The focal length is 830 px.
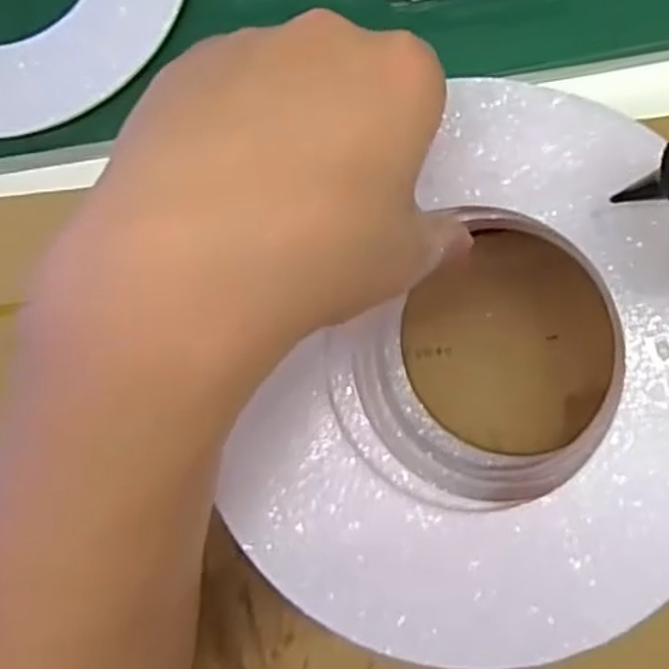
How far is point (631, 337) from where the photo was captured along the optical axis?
27.5 centimetres

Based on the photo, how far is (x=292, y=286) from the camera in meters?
0.20

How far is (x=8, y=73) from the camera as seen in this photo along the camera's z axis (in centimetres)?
42.3

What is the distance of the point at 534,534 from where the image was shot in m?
0.28

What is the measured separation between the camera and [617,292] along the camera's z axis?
0.28 meters

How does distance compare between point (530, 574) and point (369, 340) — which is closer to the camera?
point (530, 574)

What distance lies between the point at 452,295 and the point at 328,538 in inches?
5.41

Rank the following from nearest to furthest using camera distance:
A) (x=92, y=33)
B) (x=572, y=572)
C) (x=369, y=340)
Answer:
(x=572, y=572) → (x=369, y=340) → (x=92, y=33)

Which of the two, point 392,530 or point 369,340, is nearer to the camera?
point 392,530

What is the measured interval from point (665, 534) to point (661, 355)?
0.189ft

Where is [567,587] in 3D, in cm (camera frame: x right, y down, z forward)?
(7.6, 8.1, 27.5)

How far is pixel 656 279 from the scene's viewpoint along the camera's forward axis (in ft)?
0.91

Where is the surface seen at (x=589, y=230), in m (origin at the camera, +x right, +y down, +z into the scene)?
(0.090, -0.037, 0.281)

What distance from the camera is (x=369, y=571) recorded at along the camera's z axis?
0.932 feet

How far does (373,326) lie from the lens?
0.35 meters

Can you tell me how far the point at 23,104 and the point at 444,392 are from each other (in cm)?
25.6

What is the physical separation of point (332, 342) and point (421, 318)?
0.304 feet

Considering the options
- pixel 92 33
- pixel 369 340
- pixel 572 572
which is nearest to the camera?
pixel 572 572

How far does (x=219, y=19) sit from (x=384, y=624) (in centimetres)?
30.3

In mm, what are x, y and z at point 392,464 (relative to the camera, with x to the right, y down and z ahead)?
(21, 43, 292)

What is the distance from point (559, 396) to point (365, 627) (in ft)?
0.47

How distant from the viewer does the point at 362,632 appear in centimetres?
28.3

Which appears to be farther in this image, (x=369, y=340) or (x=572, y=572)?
(x=369, y=340)
